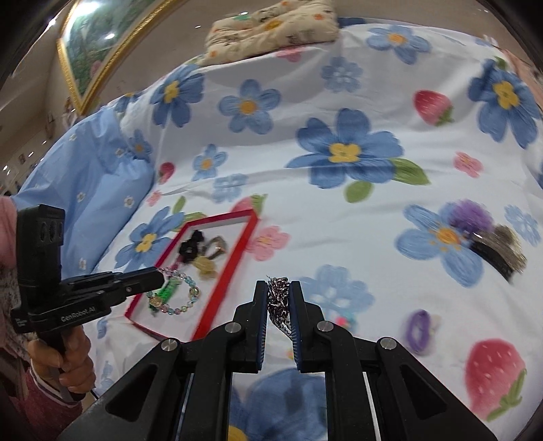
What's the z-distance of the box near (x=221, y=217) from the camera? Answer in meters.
Approximately 0.455 meters.
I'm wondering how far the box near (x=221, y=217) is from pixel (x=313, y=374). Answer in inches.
Approximately 14.5 inches.
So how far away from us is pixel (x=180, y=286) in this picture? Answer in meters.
Approximately 0.359 meters.
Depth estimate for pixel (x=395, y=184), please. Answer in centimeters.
Approximately 34.6 centimeters.
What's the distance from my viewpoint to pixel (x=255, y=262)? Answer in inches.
Approximately 13.3 inches.
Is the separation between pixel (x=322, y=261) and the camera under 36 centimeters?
Yes.
